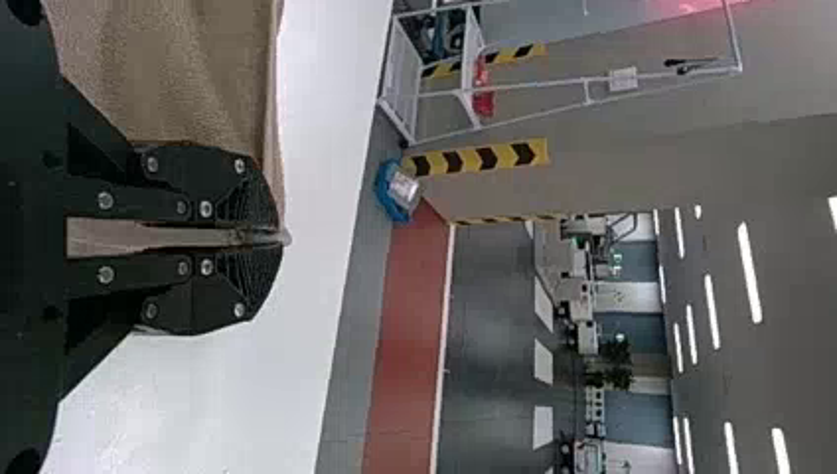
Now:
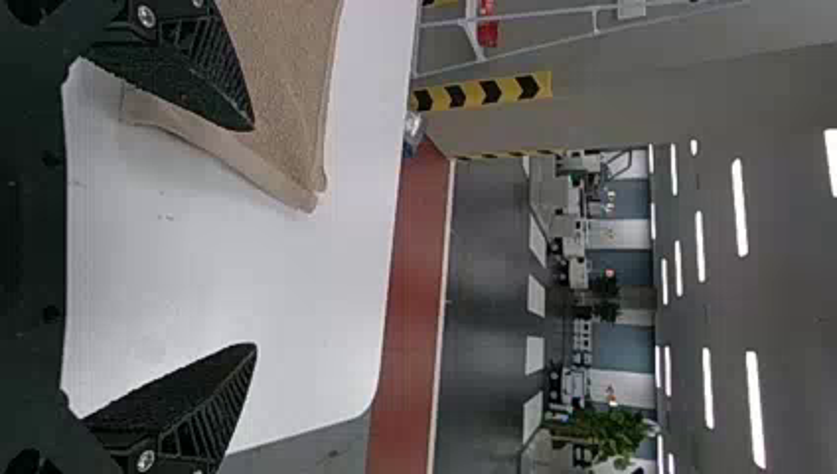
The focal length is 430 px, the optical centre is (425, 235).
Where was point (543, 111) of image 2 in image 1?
[541, 177]
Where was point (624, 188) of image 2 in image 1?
[631, 250]
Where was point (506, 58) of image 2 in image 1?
[501, 126]
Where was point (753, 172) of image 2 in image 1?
[759, 236]
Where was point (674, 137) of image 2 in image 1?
[677, 200]
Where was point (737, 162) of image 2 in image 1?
[742, 226]
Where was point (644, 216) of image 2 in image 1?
[653, 279]
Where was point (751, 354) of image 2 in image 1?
[777, 432]
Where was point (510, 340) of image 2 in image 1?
[515, 411]
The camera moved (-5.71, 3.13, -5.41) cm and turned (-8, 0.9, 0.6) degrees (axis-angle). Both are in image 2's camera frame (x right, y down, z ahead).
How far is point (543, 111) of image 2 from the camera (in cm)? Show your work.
Match in image 1: (541, 177)
Lens distortion: small
Corrected for the turn = (541, 177) rotated by (8, -0.9, -0.6) degrees = (536, 113)
Parallax in x = 536 − 543 = -7 px, too small to triangulate
Estimated depth ≈ 229.8 cm
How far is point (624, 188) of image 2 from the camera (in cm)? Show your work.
Match in image 1: (631, 250)
Lens distortion: small
Corrected for the turn = (631, 250) rotated by (8, -0.9, -0.6) degrees = (624, 188)
Parallax in x = 624 − 624 = 0 px, too small to triangulate
Estimated depth ≈ 1373.7 cm
